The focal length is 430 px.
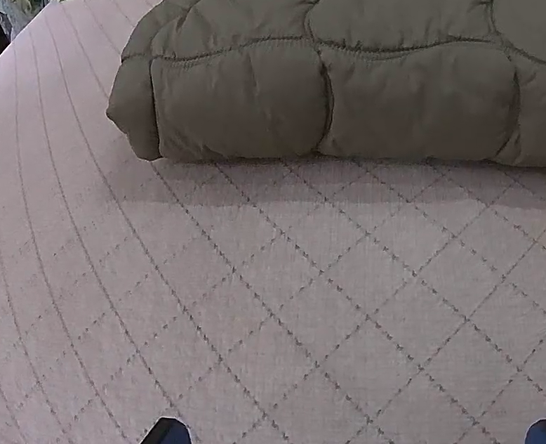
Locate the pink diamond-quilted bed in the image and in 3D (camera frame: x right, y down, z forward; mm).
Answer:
(333,338), at (27, 54, 194)

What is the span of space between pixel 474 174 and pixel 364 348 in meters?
0.129

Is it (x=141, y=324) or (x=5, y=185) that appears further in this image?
(x=5, y=185)

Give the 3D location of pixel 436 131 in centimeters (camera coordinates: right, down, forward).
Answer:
(8.5, -5.1, 21.7)

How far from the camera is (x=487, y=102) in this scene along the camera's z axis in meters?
0.197

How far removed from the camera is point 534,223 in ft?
0.691

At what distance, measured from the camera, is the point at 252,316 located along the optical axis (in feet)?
0.688

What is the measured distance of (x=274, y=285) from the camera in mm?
218

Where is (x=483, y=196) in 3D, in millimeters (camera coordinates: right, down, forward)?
(119, -18, 229)

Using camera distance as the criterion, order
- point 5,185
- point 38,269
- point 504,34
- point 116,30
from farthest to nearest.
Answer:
point 116,30
point 5,185
point 38,269
point 504,34

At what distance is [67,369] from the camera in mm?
212

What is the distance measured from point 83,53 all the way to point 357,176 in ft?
1.379

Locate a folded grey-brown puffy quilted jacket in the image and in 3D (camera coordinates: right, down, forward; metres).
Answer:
(431, 64), at (0.073, -0.080, 0.194)

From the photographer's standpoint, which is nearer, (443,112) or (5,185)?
(443,112)

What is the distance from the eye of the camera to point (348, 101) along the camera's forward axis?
21.3cm

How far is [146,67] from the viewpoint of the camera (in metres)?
0.235

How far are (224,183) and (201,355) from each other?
0.112 m

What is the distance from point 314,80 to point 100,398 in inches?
7.58

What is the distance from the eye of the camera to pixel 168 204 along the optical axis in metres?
0.270
